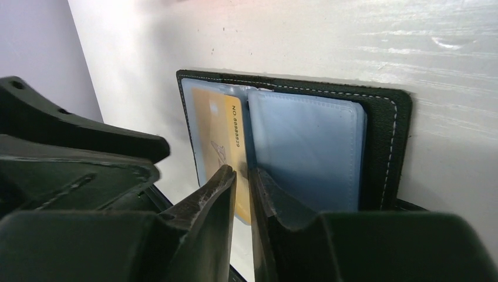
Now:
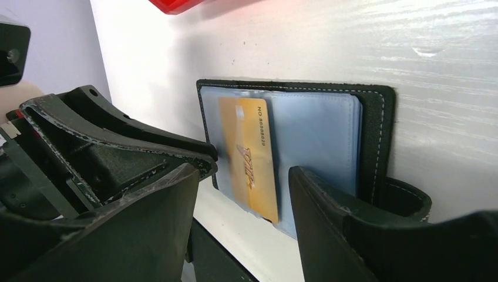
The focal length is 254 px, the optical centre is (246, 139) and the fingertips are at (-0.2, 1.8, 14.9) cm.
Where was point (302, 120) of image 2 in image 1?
[292, 127]
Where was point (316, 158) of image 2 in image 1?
[307, 171]
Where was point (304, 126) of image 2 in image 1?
[295, 135]
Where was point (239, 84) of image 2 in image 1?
[223, 78]
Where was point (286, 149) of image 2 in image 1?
[270, 156]
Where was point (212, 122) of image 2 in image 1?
[191, 116]
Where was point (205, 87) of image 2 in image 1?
[186, 79]
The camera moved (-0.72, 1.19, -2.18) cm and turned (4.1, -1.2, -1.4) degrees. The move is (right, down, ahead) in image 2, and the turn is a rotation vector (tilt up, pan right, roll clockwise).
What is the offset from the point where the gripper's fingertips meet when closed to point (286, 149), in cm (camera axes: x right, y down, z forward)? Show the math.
In image 1: (270, 156)
Lens distortion: small
Without the rotation = (270, 156) rotated by (-4.1, 1.2, 1.4) degrees = (275, 175)
Disparity in y = 175 − 149 = 26 px
Pixels from centre = 175 − 139 = 36 px
Depth = (focal length × move down − pixels from centre × move ahead) ÷ disparity = (254 × 1.19 − 36 × (-2.18)) ÷ 26 = (302.26 − (-78.48)) ÷ 26 = 380.74 ÷ 26 = 14.6 cm
Right of the camera = (x − centre x) × depth ÷ focal length = (286 − 246) × 14.6 ÷ 254 = 2.3 cm
Down from the camera = (y − centre y) × depth ÷ focal length = (149 − 139) × 14.6 ÷ 254 = 0.6 cm
From the fingertips = (right, down, depth) − fingertips = (2.3, 0.6, 14.6) − (-0.2, 1.8, 14.9) = (2.5, -1.2, -0.3) cm
Between the fingers? maybe
